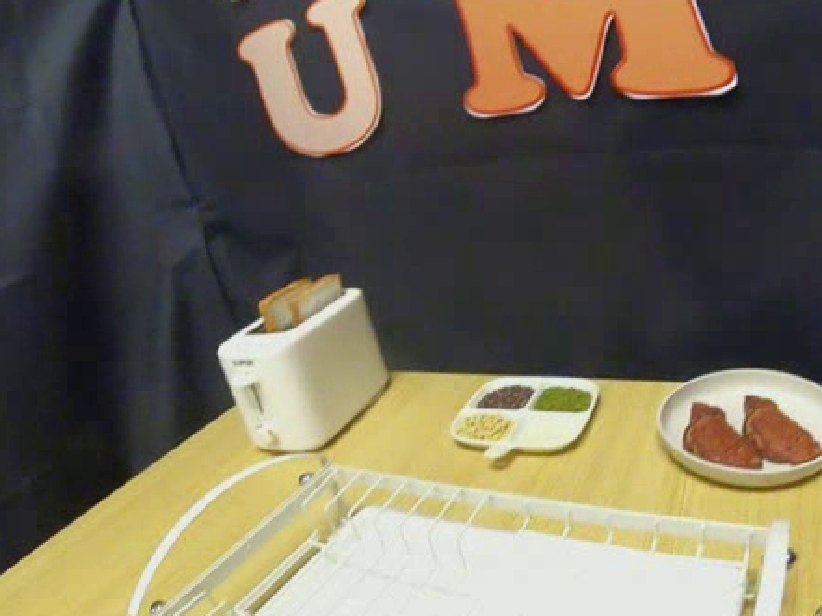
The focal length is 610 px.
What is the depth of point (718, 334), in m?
0.685
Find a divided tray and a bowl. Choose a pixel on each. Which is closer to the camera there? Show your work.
Divided tray: pixel (523, 414), depth ≈ 68.2 cm
Bowl: pixel (750, 427), depth ≈ 54.5 cm
Depths: 54.5 < 68.2
Closer: bowl
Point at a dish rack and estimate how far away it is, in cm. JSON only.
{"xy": [469, 581], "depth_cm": 45.7}
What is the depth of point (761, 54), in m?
0.472
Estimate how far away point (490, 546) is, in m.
0.487
